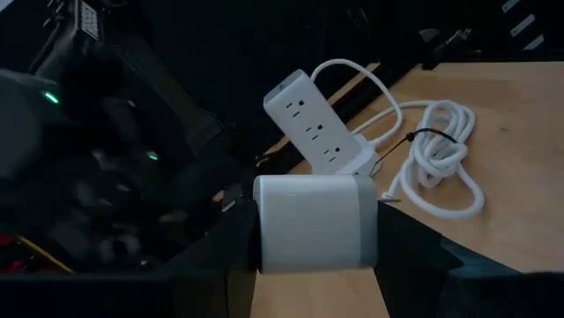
Q1. farther from camera: the power strip at column 319, row 128 than the spot at column 469, row 259?
A1. yep

Q2. I'm checking: the charger block at column 314, row 223 further than 5 cm from the camera?
A2. yep

Q3. Report the point-to-point distance between the charger block at column 314, row 223 and the power strip at column 319, row 128. Measure in cm.
A3. 25.2 cm

Q4. Pick the nearer of the spot at column 499, row 257 and the spot at column 333, row 204.
A4. the spot at column 333, row 204

